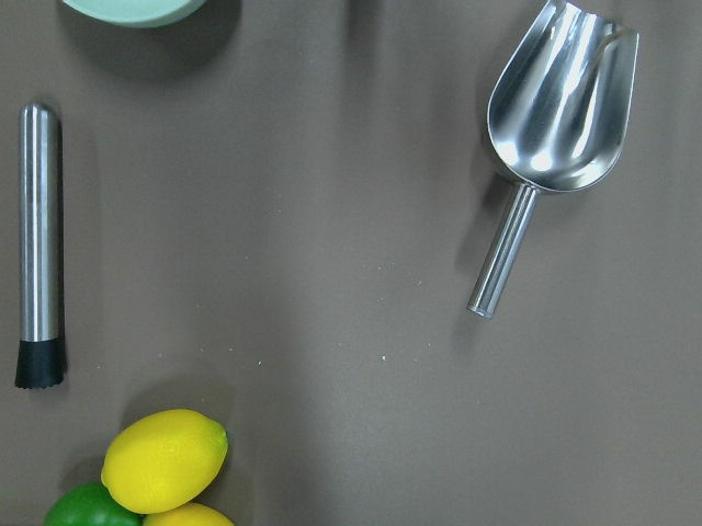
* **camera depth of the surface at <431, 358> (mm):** 400
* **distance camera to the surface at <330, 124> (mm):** 381
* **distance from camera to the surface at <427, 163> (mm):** 385
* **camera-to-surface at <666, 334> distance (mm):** 401
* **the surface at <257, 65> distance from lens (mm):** 377
